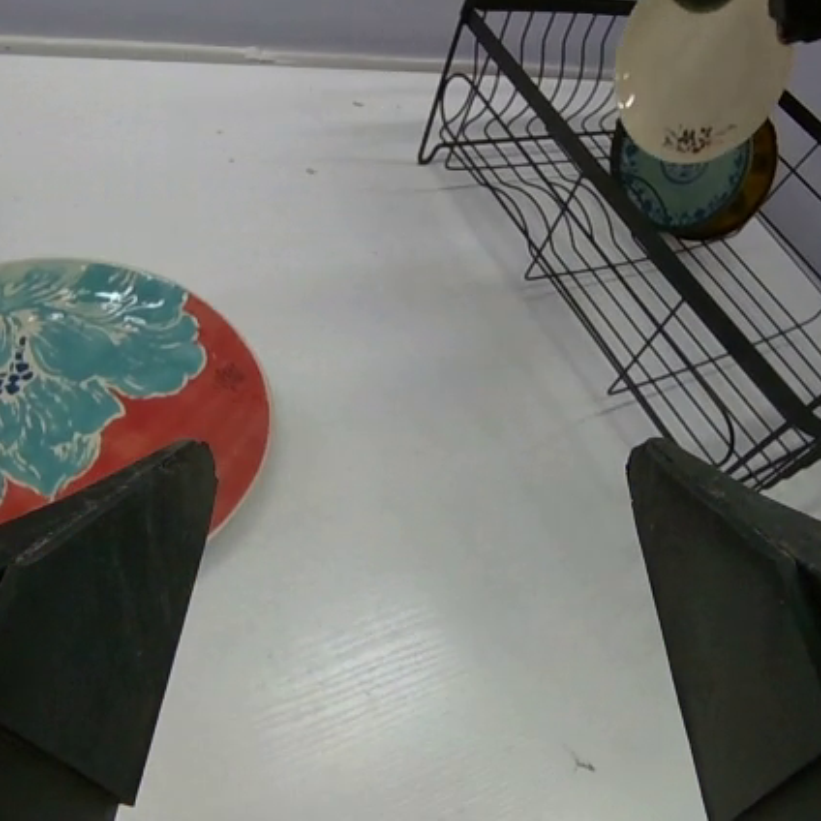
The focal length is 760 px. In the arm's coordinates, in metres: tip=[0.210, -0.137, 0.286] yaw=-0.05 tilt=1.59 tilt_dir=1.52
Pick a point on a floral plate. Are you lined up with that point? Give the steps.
Floral plate: at (12, 384)
Where the gripper would land if lowered vertically: (236, 766)
Gap right in the image ≈ -0.154 m
Gap up in the image ≈ 0.177 m
Image right, in the arm's axes = (cos(yaw), sin(yaw)) = (cos(-0.05), sin(-0.05)) = (0.999, -0.050)
Image up, in the arm's axes = (-sin(yaw), cos(yaw)) = (0.050, 0.999)
Move = gap right × image right + gap up × image up = -0.154 × (0.999, -0.050) + 0.177 × (0.050, 0.999) = (-0.145, 0.185) m
Goal = tip + move = (0.210, -0.137) + (-0.145, 0.185) = (0.065, 0.048) m
Distance to move = √((-0.145)² + 0.185²) = 0.235 m
Lined up (within 0.02 m)? 0.235 ≥ 0.02, so no
